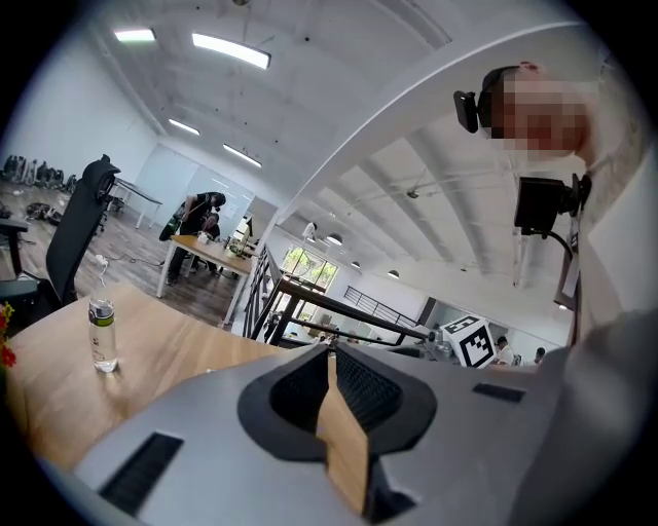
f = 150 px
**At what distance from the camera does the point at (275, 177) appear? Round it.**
Close to 4.6 metres.

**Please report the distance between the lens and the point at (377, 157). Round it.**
Somewhere near 2.8 metres.

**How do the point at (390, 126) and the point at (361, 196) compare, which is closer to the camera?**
Should be the point at (390, 126).

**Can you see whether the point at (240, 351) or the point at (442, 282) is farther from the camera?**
The point at (442, 282) sits farther back.

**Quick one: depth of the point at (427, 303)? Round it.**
Depth: 5.5 metres.

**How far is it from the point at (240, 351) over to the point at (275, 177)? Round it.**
About 5.4 metres, straight-line.

